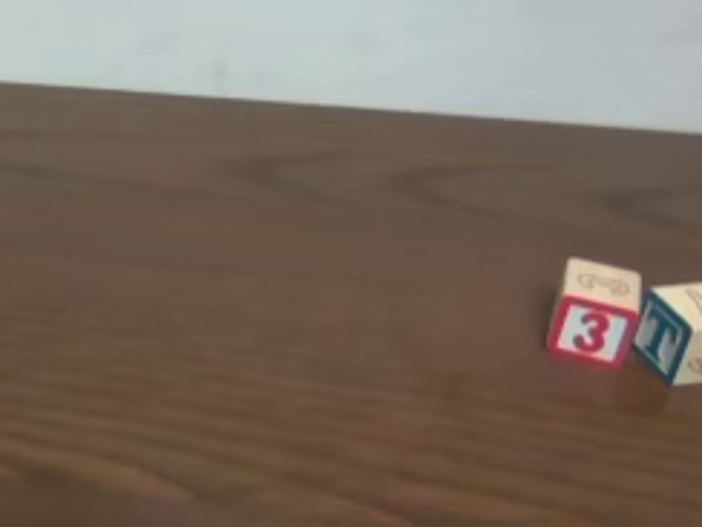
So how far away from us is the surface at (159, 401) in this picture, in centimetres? 35.9
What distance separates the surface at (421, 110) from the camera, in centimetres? 60.6
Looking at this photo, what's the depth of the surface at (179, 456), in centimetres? 33.7
